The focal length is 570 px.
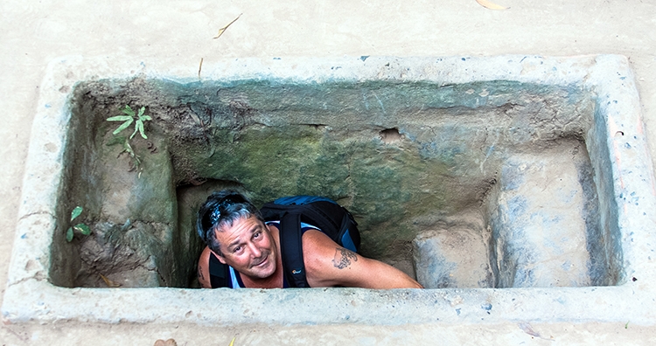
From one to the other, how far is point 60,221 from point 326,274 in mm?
1100

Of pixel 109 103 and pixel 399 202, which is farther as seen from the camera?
pixel 399 202

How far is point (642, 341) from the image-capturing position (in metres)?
1.83

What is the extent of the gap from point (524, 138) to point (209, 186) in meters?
1.68

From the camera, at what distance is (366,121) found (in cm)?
266

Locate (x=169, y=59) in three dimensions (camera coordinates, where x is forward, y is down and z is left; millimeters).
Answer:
(2443, -487, 683)

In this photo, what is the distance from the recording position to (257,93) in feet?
8.18

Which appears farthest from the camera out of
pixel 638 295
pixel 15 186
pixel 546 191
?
pixel 546 191

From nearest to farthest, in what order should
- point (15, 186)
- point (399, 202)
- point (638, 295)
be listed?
1. point (638, 295)
2. point (15, 186)
3. point (399, 202)

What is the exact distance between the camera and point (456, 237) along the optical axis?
3287 millimetres

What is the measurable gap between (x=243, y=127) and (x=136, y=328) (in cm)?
114

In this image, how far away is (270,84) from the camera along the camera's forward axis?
7.98 ft

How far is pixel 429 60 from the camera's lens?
2.41 m

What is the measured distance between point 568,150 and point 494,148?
0.33 meters

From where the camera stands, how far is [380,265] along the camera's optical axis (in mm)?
2490

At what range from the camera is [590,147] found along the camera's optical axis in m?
2.39

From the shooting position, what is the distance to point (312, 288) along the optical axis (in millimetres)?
1954

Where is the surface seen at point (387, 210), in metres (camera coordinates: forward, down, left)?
(3.20, 0.21, -0.33)

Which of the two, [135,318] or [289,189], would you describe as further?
[289,189]

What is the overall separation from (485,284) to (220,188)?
1.55 metres

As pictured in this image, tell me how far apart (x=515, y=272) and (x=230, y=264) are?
4.23 ft

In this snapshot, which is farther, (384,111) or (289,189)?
(289,189)

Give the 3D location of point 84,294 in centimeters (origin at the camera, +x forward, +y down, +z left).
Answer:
(194, 41, 83)
